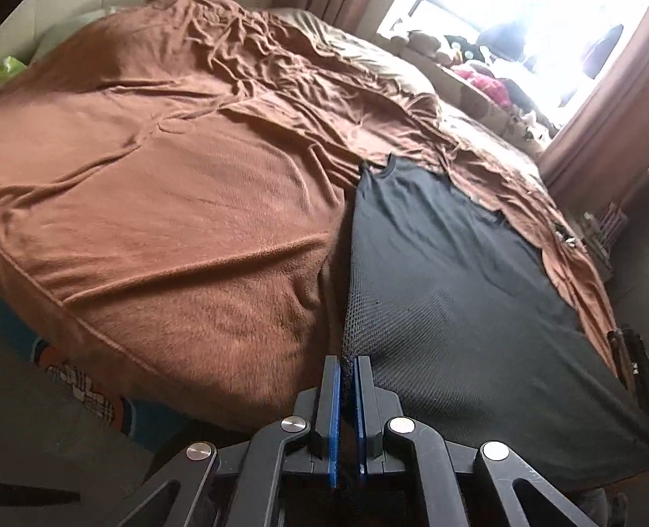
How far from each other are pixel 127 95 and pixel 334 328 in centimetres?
48.9

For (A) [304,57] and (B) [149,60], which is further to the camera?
(A) [304,57]

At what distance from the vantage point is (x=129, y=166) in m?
0.269

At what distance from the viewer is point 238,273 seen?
238 mm

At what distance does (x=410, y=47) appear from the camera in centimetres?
129.4

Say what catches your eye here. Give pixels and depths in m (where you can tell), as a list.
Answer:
- window (515,2)
- bed (144,219): 0.233 m
- dark mesh shirt (446,259)

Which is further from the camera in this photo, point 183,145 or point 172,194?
point 183,145

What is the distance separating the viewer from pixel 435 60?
1316mm

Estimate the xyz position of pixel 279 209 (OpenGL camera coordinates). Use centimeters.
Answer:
(-4.7, 5.8, -31.8)

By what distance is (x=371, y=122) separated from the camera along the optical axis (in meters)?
0.657

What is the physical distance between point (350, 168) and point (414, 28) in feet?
4.966

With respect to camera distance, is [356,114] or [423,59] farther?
[423,59]

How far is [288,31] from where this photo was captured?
791 millimetres

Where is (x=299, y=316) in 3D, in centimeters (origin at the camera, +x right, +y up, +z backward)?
(-2.0, -4.2, -23.5)

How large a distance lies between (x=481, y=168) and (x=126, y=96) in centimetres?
81.8

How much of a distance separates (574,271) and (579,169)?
1.121 m

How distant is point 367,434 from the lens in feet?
0.228

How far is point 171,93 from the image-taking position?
41.2cm
